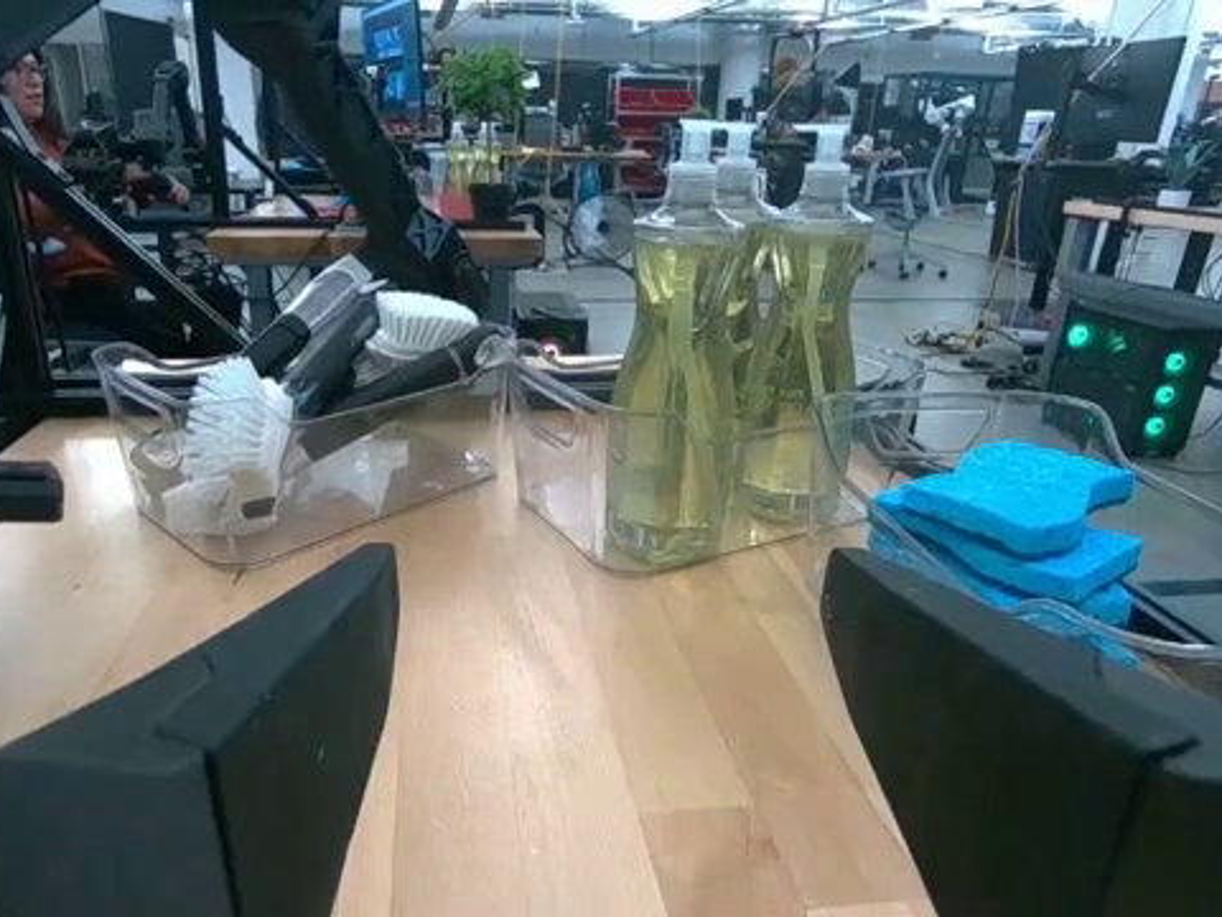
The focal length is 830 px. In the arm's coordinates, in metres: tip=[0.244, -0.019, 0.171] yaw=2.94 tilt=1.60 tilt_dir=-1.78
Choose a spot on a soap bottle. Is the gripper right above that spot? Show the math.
Soap bottle: pixel (670, 447)
Where the gripper would land: below the image
Error right in the image ~ 0.074 m
Error up in the image ~ 0.364 m
Image right, in the arm's axes = (cos(yaw), sin(yaw)) = (cos(2.94), sin(2.94)) = (-0.980, 0.200)
Image up, in the arm's axes = (-sin(yaw), cos(yaw)) = (-0.200, -0.980)
Move = error right * image right + error up * image up = 0.074 * (-0.980, 0.200) + 0.364 * (-0.200, -0.980) = (-0.145, -0.342) m
Goal = tip + move = (0.244, -0.019) + (-0.145, -0.342) = (0.099, -0.361) m
Distance to move = sqrt((-0.145)**2 + (-0.342)**2) = 0.371 m
Lined up (within 0.02 m)? 0.371 >= 0.02, so no
